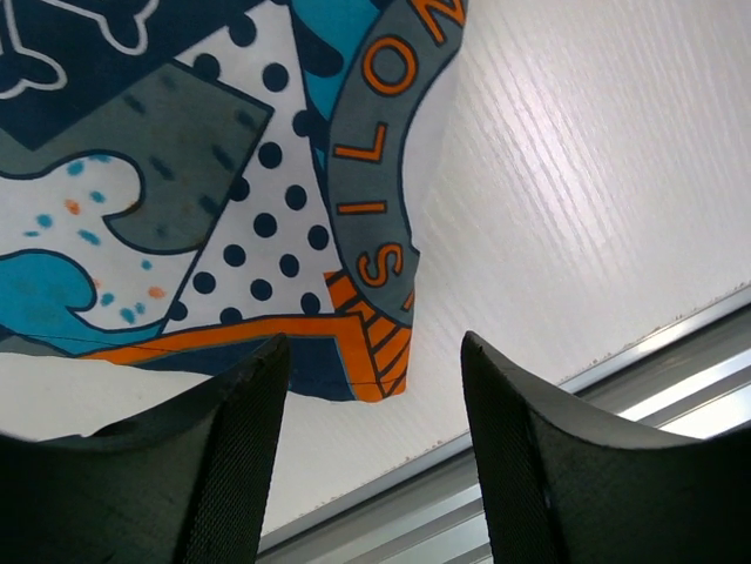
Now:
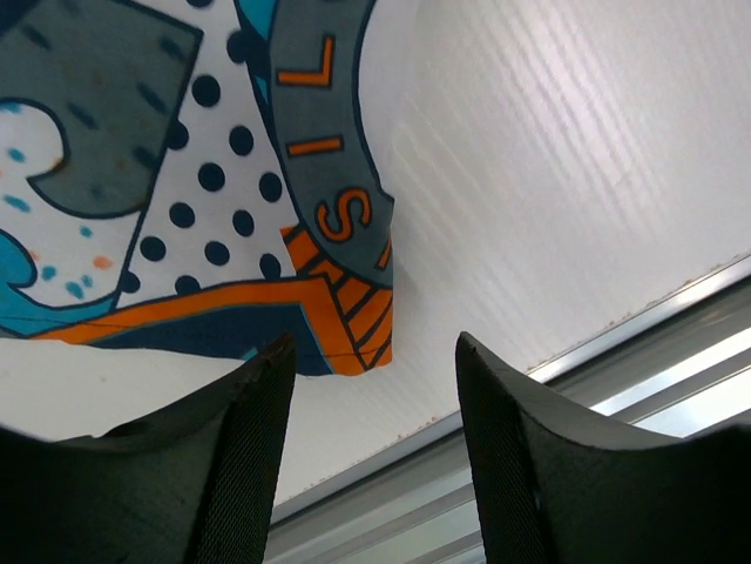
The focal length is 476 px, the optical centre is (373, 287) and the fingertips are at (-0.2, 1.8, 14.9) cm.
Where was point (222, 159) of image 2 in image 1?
[276, 211]
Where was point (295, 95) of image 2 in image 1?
[348, 166]
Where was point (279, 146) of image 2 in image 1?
[330, 205]
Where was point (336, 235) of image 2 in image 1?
[373, 281]
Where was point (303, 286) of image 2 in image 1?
[339, 322]
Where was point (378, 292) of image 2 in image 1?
[401, 330]
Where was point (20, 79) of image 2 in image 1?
[114, 136]
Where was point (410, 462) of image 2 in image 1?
[416, 482]
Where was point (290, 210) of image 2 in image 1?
[334, 258]
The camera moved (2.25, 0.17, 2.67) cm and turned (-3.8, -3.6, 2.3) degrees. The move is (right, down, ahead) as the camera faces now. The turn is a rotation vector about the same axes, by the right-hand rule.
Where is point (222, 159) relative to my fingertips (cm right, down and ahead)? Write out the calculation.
Same point in image 1: (276, 211)
Lens distortion: small
Corrected for the turn = (276, 211) rotated by (3.8, 3.6, -2.3) degrees = (302, 183)
Shift in x = 302 - 222 = 80 px
Pixels from centre = 302 - 373 = -71 px
Depth = (focal length * move right - pixels from centre * move ahead) / shift = (476 * 2.25 - (-71) * 2.67) / 80 = (1071 - (-189.57)) / 80 = 1260.57 / 80 = 15.8 cm
Right of the camera = (x - centre x) * depth / focal length = (222 - 373) * 15.8 / 476 = -5.0 cm
Down from the camera = (y - centre y) * depth / focal length = (159 - 287) * 15.8 / 476 = -4.2 cm
From the fingertips = (right, down, depth) - fingertips = (-5.0, -4.2, 15.8) - (-0.2, 1.8, 14.9) = (-4.8, -6.0, 0.9) cm
If I closed now, would that point be between the fingertips? no
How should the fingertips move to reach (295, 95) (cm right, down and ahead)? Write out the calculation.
Same point in image 1: (348, 166)
Lens distortion: small
Corrected for the turn = (348, 166) rotated by (3.8, 3.6, -2.3) degrees = (372, 133)
Shift in x = 372 - 295 = 77 px
Pixels from centre = 372 - 373 = -1 px
Depth = (focal length * move right - pixels from centre * move ahead) / shift = (476 * 2.25 - (-1) * 2.67) / 77 = (1071 - (-2.67)) / 77 = 1073.67 / 77 = 13.9 cm
Right of the camera = (x - centre x) * depth / focal length = (295 - 373) * 13.9 / 476 = -2.3 cm
Down from the camera = (y - centre y) * depth / focal length = (95 - 287) * 13.9 / 476 = -5.6 cm
From the fingertips = (right, down, depth) - fingertips = (-2.3, -5.6, 13.9) - (-0.2, 1.8, 14.9) = (-2.1, -7.4, -1.0) cm
If I closed now, would that point be between the fingertips? no
